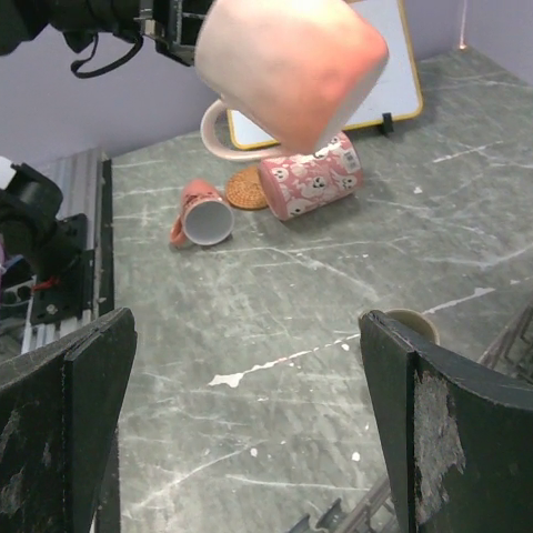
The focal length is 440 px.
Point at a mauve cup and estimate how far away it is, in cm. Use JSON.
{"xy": [299, 183], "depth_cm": 54.5}
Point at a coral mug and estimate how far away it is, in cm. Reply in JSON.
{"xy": [205, 219], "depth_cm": 57.9}
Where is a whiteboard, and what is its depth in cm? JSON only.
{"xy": [395, 94], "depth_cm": 66.9}
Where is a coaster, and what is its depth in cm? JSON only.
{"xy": [242, 191], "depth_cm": 65.4}
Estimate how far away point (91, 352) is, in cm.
11.1
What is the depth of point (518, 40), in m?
0.698
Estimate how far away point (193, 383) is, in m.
0.472
